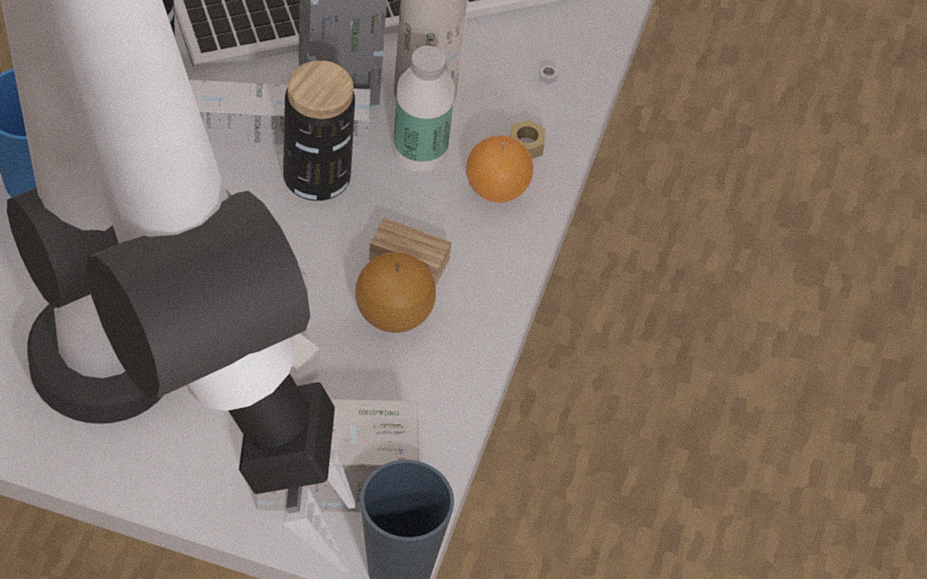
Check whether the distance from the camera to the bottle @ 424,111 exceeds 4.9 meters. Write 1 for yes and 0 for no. 0
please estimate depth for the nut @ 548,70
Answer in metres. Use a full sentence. In this image, the depth of the nut @ 548,70 is roughly 2.37 meters.
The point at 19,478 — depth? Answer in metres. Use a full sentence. In this image, the depth of the point at 19,478 is roughly 2.07 meters.
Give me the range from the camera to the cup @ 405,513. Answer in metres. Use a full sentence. Relative to the camera, the cup @ 405,513 sits at a depth of 2.03 meters.
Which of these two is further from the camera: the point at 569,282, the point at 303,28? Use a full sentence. Between the point at 303,28 and the point at 569,282, the one that lies farther from the camera is the point at 569,282.
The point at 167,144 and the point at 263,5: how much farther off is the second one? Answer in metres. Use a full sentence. The front-to-back separation from the point at 167,144 back to the point at 263,5 is 0.86 meters.
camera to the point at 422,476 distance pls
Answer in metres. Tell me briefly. The scene depth at the point at 422,476 is 1.99 meters.
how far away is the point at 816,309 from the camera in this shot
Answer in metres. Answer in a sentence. The camera's distance to the point at 816,309 comes out to 3.20 meters.
